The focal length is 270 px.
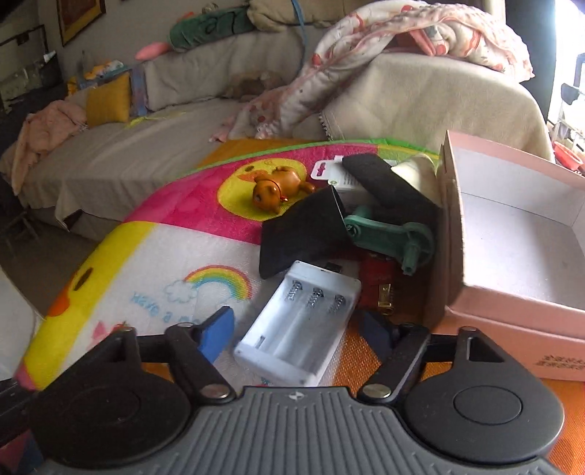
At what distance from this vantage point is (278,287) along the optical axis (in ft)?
0.562

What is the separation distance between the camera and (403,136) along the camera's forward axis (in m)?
0.345

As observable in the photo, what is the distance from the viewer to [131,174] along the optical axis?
592 mm

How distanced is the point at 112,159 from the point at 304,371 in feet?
2.795

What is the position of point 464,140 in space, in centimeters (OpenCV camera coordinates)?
(16.8, -10.6, 21.9)

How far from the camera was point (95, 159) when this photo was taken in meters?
0.699

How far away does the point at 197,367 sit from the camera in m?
0.065

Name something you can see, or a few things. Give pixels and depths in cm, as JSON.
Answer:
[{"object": "sofa", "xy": [128, 164], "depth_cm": 62.2}, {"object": "mat", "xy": [154, 263], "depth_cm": 20.6}, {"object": "white battery holder", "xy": [298, 327], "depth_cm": 16.1}, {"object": "white packet", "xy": [329, 170], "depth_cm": 24.8}, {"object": "pink cardboard box", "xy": [512, 234], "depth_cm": 19.8}]

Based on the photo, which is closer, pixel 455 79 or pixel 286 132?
pixel 455 79

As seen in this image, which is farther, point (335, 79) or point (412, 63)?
point (335, 79)

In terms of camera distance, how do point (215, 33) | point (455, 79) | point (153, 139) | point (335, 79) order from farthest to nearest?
point (215, 33), point (153, 139), point (335, 79), point (455, 79)

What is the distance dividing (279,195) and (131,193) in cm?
57.4

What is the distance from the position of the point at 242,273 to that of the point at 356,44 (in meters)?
0.387

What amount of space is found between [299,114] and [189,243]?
1.000 ft

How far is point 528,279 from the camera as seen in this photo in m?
0.161

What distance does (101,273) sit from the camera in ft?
0.671

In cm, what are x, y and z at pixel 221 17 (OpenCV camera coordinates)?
(-28.5, -88.0, 74.0)

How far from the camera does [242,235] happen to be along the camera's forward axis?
0.742ft
